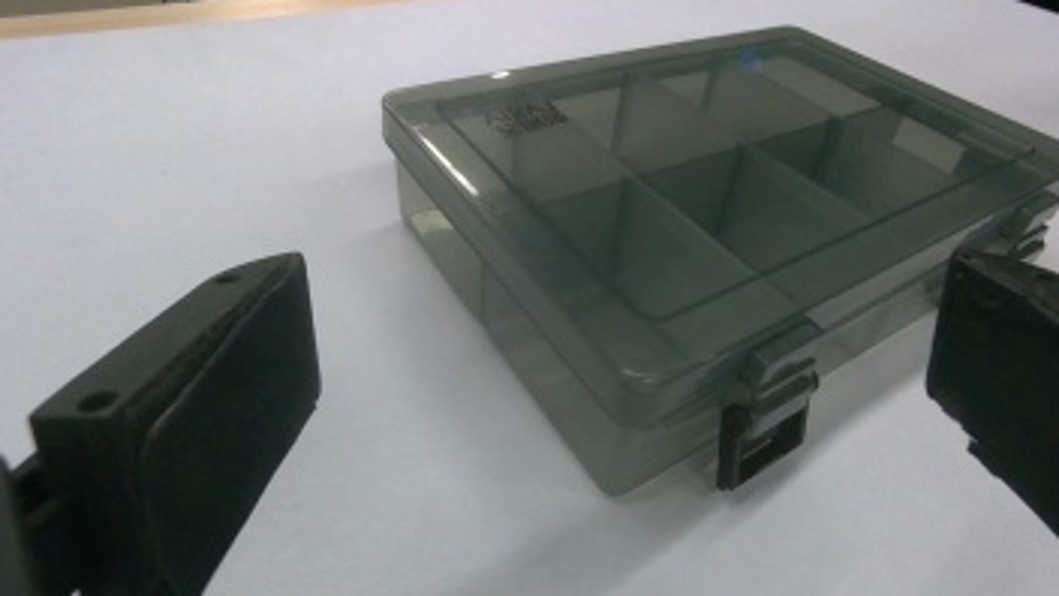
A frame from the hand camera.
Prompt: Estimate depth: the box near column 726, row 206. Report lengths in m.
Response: 0.213m, roughly.

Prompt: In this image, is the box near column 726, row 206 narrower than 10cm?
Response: nope

